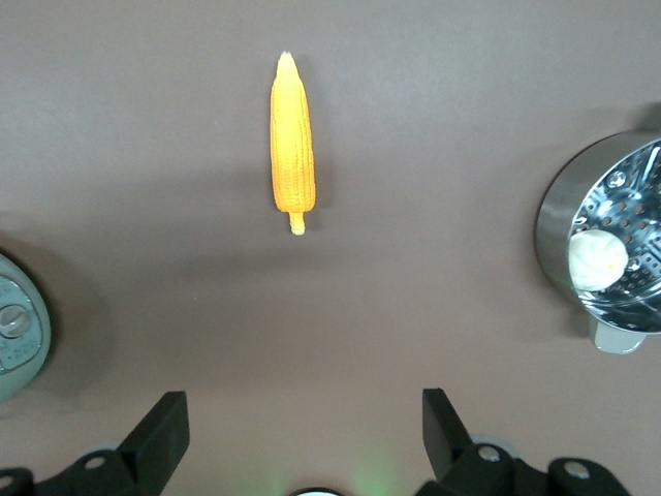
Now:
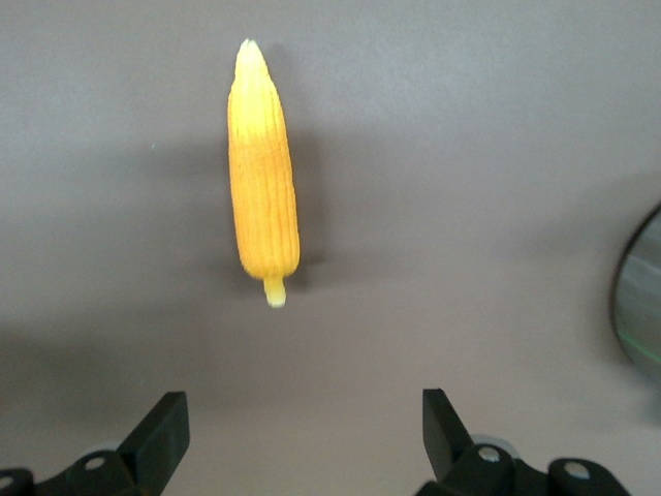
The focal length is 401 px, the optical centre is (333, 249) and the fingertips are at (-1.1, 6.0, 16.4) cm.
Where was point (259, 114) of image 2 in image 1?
[293, 98]
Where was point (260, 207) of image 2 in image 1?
[291, 161]
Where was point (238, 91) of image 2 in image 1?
[278, 84]
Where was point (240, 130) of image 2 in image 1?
[279, 109]
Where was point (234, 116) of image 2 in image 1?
[275, 100]
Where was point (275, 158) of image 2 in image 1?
[302, 129]
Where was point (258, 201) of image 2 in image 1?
[289, 157]
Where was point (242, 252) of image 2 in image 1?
[276, 194]
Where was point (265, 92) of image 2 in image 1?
[297, 85]
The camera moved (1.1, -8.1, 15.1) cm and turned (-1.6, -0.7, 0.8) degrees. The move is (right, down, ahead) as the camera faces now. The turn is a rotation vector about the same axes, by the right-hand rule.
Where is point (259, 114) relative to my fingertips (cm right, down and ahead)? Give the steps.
Match in image 1: (293, 98)
Lens distortion: small
Corrected for the turn = (293, 98) rotated by (1.6, 0.7, -0.8) degrees = (295, 86)
Parallax in x = 295 - 259 = 36 px
Pixels from centre = 295 - 333 = -38 px
Depth = (focal length × move right - pixels from centre × move ahead) / parallax = (401 × 1.1 - (-38) × 15.1) / 36 = (441.1 - (-573.8)) / 36 = 1014.9 / 36 = 28.2 cm
Right of the camera = (x - centre x) × depth / focal length = (259 - 333) × 28.2 / 401 = -5.2 cm
Down from the camera = (y - centre y) × depth / focal length = (114 - 249) × 28.2 / 401 = -9.5 cm
From the fingertips = (right, down, depth) - fingertips = (-5.2, -9.5, 28.2) - (-1.1, 6.0, 16.4) = (-4.1, -15.5, 11.8) cm
Is that point where the fingertips would close? no
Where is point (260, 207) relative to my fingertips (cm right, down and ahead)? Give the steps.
Match in image 1: (291, 161)
Lens distortion: small
Corrected for the turn = (291, 161) rotated by (1.6, 0.7, -0.8) degrees = (294, 150)
Parallax in y = 150 - 207 = -57 px
Pixels from centre = 150 - 249 = -99 px
Depth = (focal length × move down - pixels from centre × move ahead) / parallax = (401 × (-8.1) - (-99) × 15.1) / (-57) = (-3248.1 - (-1494.9)) / (-57) = -1753.2 / (-57) = 30.8 cm
Right of the camera = (x - centre x) × depth / focal length = (260 - 333) × 30.8 / 401 = -5.6 cm
Down from the camera = (y - centre y) × depth / focal length = (207 - 249) × 30.8 / 401 = -3.2 cm
From the fingertips = (right, down, depth) - fingertips = (-5.6, -3.2, 30.8) - (-1.1, 6.0, 16.4) = (-4.5, -9.2, 14.4) cm
Is that point where the fingertips would close? no
